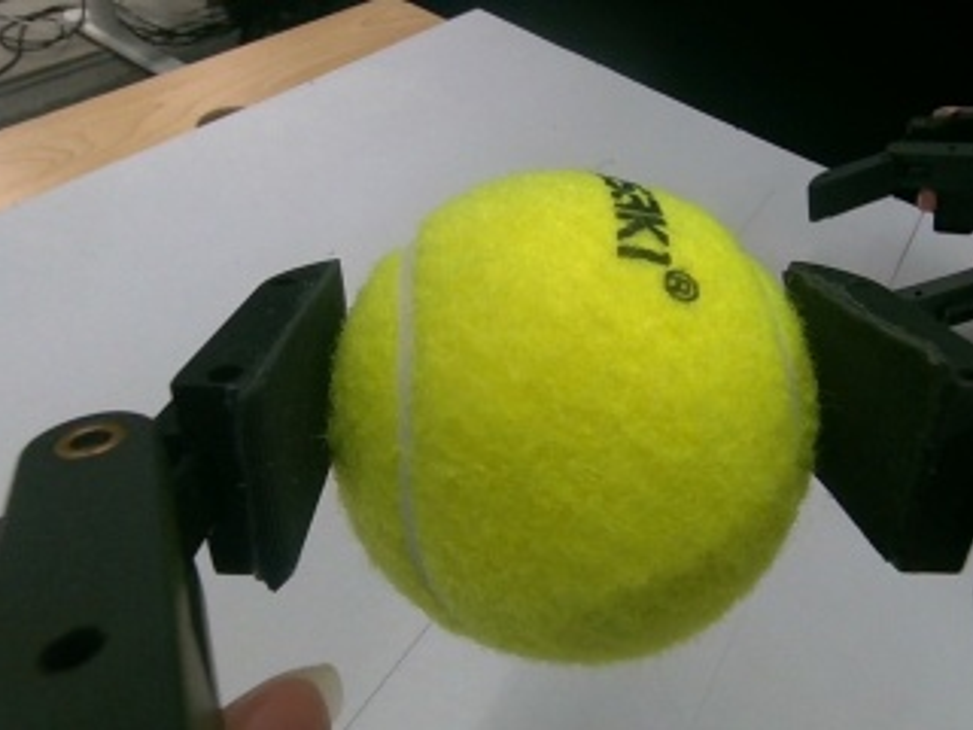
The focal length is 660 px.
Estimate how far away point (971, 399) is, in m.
0.075
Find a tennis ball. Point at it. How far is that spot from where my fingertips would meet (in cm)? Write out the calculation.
Where the fingertips would meet: pixel (549, 336), depth ≈ 10.8 cm
Tennis ball: pixel (570, 436), depth ≈ 7.6 cm
Ahead = object depth − fingertip depth = 7.6 − 10.8 = -3.2 cm
Right of the fingertips ≈ 0.1 cm
Down from the fingertips ≈ 1.3 cm
Total distance = √(ahead² + right² + down²) = √((-3.2)² + 0.1² + 1.3²) = 3.5 cm
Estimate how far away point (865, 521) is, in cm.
9.1
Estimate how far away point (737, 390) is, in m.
0.081
